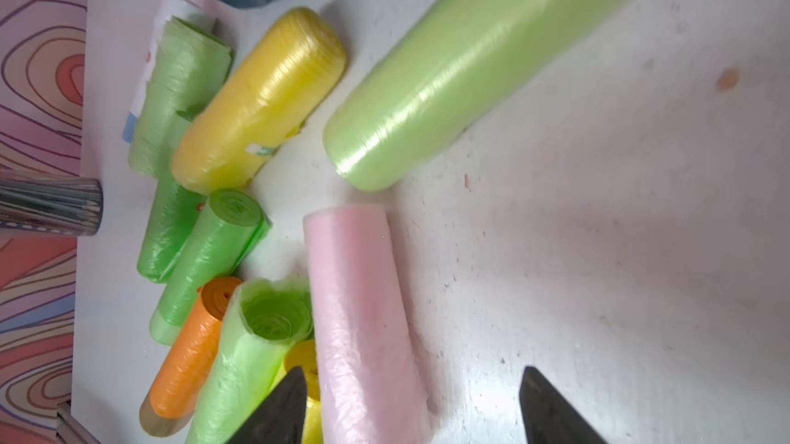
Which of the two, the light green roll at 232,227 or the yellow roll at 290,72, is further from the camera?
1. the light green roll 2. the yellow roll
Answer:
1.
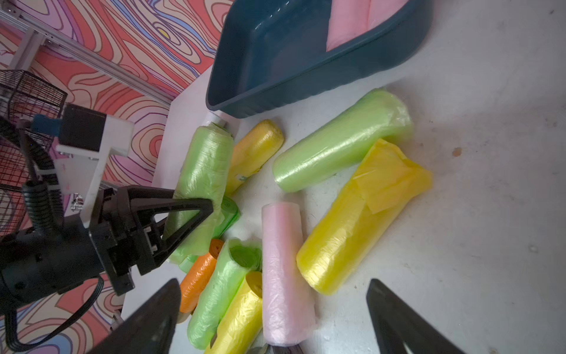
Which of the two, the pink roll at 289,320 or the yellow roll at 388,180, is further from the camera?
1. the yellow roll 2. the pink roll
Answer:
2.
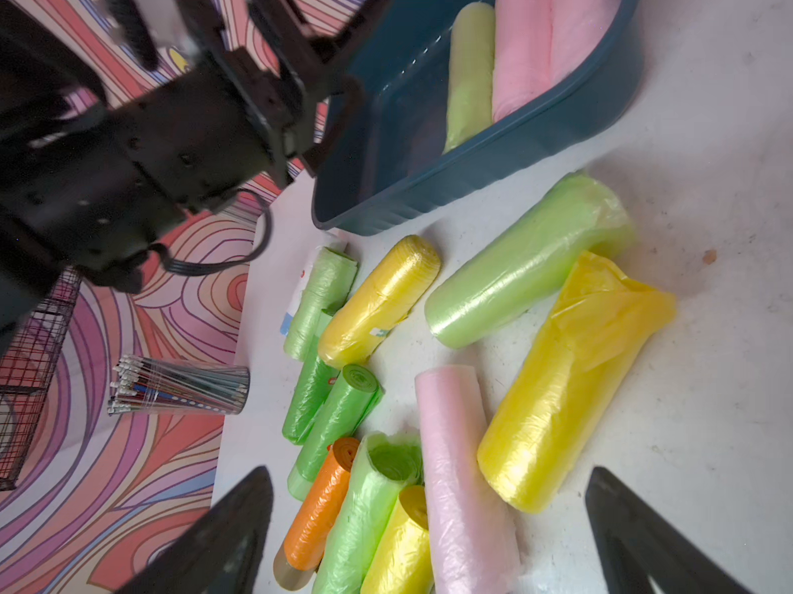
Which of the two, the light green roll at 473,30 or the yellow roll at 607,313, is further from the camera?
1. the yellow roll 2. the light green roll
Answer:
2.
